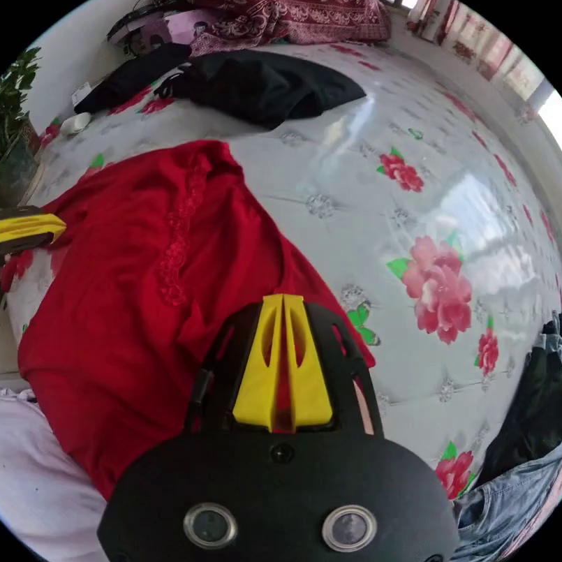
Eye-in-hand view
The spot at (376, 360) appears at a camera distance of 186 millimeters.
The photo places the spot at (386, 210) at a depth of 230 millimeters.
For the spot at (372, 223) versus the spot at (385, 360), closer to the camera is the spot at (385, 360).
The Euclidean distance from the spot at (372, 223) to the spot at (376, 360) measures 161 millimeters.
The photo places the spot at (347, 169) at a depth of 240 millimeters.
